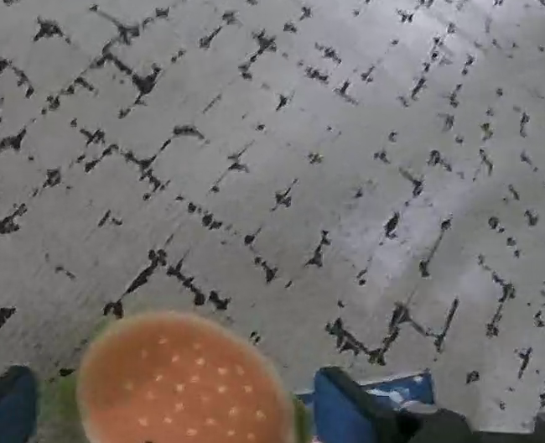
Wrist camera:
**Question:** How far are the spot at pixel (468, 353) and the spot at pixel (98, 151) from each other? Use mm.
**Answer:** In the real scene, the spot at pixel (468, 353) and the spot at pixel (98, 151) are separated by 153 mm, point to point.

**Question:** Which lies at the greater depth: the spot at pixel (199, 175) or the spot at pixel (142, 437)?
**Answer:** Of the spot at pixel (199, 175) and the spot at pixel (142, 437), the more distant from the viewpoint is the spot at pixel (199, 175).

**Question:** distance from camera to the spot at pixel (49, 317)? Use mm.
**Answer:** The z-distance from the camera to the spot at pixel (49, 317) is 166 mm.

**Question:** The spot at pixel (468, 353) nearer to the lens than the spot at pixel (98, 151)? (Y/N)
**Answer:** N

